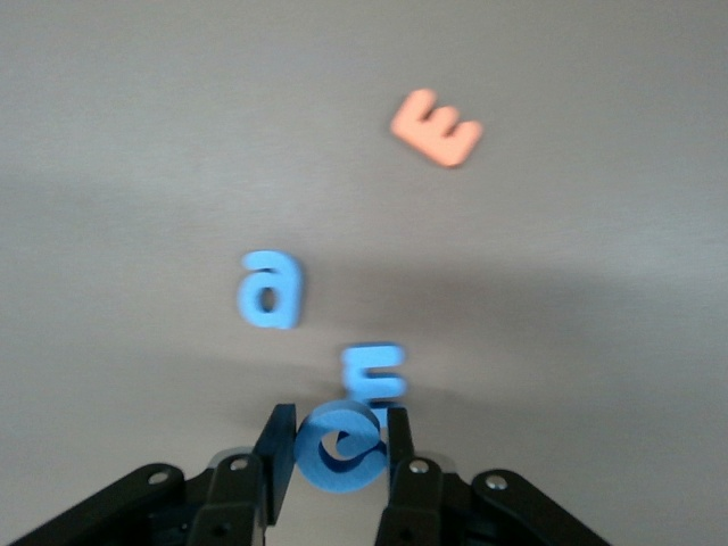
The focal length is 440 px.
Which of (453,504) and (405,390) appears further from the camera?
(405,390)

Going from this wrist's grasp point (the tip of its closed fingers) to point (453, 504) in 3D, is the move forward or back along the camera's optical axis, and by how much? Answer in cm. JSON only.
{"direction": "back", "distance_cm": 5.6}

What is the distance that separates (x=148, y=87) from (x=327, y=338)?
0.13 m

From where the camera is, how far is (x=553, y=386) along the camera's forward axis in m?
0.20

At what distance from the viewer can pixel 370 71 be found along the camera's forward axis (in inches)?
7.38

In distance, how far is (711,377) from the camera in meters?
0.20

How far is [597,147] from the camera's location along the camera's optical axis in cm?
19.0

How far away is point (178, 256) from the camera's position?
0.20m

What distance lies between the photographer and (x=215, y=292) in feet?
0.64

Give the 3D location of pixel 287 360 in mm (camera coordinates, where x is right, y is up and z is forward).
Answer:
(-36, -37, 199)

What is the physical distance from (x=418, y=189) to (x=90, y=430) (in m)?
0.19

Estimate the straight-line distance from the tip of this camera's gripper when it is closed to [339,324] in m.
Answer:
0.05

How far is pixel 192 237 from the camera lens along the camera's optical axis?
19.4cm

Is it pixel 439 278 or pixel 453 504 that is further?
pixel 439 278

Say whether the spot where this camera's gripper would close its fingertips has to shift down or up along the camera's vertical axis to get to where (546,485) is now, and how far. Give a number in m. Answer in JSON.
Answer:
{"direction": "down", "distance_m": 0.034}

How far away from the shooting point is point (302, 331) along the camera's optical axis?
0.20 m

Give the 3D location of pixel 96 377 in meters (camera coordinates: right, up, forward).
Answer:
(-0.124, -0.045, 0.200)

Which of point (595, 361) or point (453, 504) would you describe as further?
point (595, 361)

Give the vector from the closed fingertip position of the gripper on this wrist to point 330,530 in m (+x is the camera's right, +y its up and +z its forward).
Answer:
(-0.007, -0.057, 0.042)

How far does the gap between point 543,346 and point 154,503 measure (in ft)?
0.53

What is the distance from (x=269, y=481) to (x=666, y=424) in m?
0.18

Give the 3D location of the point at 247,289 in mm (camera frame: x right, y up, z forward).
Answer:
(-52, -5, 189)

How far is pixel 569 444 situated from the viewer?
0.662 feet

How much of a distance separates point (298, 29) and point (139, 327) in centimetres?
14.8

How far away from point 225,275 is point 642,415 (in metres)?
0.20
